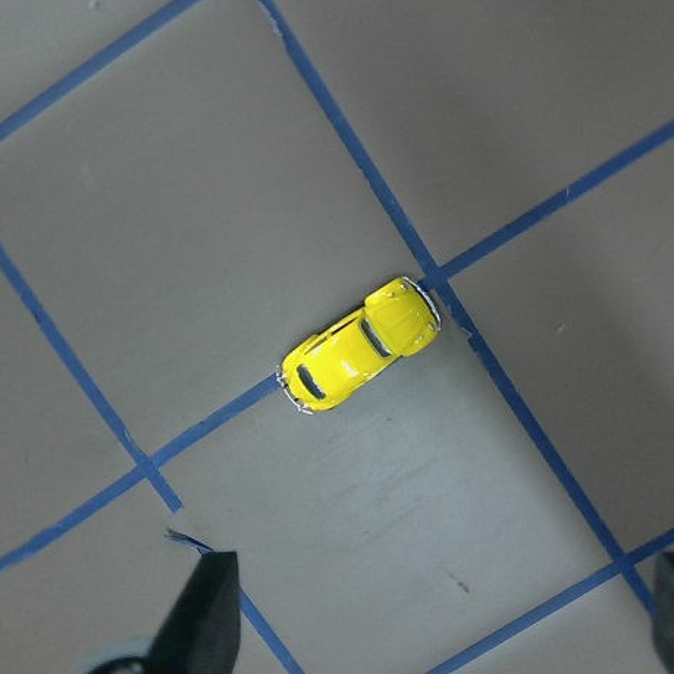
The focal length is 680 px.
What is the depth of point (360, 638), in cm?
49.0
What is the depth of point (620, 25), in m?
0.43
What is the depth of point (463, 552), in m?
0.48
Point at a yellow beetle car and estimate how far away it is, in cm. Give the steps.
Position in the image: (395, 322)
Endpoints: (287, 393), (430, 298)
Apparent span = sqrt((430 - 287)^2 + (393 - 298)^2) = 172 px
True span: about 11.3 cm
Distance = focal length * true span / apparent span = 680 * 11.3 / 172 = 44.7 cm
